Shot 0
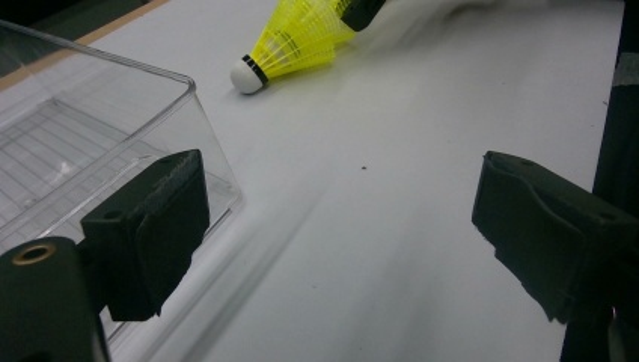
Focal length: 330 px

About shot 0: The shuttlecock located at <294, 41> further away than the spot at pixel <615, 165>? yes
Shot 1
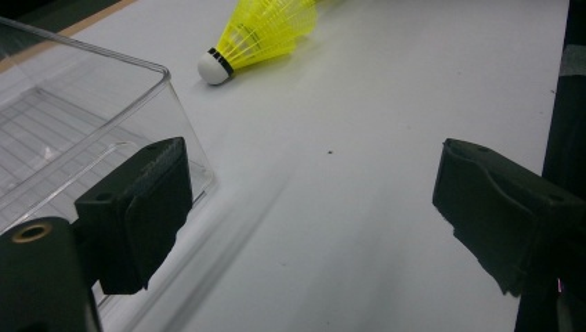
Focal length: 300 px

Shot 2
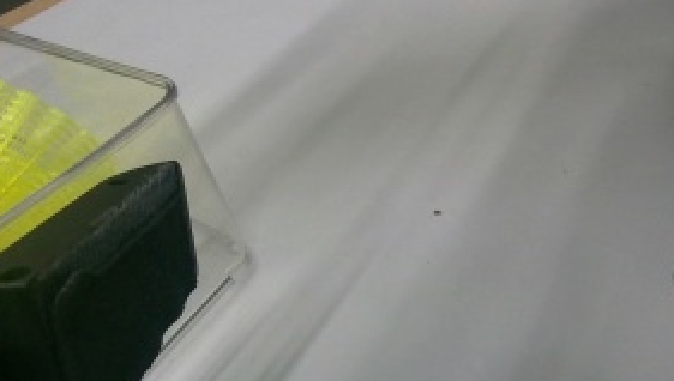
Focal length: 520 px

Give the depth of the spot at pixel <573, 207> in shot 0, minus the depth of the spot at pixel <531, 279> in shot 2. -10.8 cm
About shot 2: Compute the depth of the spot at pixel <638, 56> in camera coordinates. ~25.4 cm
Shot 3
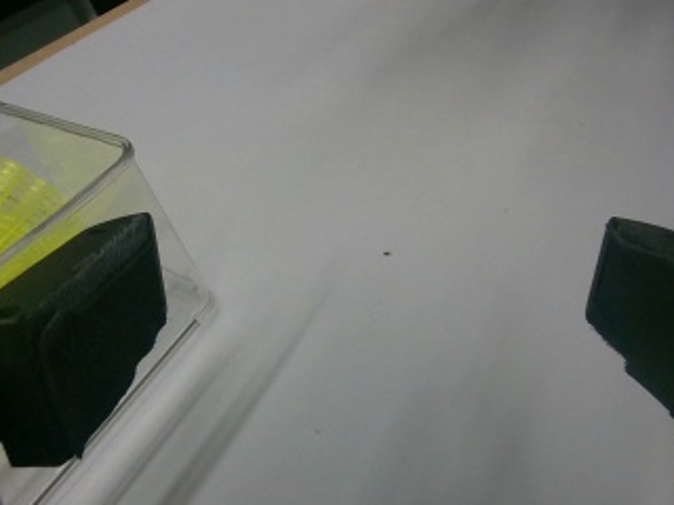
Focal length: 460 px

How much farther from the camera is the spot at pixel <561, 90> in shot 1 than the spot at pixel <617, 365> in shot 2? 6.2 cm
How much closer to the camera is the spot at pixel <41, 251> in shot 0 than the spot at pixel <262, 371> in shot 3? 10.3 cm
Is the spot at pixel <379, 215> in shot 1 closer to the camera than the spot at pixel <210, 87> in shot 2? yes
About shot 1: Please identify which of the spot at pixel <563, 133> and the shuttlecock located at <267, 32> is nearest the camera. the spot at pixel <563, 133>
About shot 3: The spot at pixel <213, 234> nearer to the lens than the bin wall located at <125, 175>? no
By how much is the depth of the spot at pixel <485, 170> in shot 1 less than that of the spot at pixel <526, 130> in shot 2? 15.4 cm
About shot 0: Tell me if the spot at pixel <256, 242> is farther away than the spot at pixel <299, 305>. yes
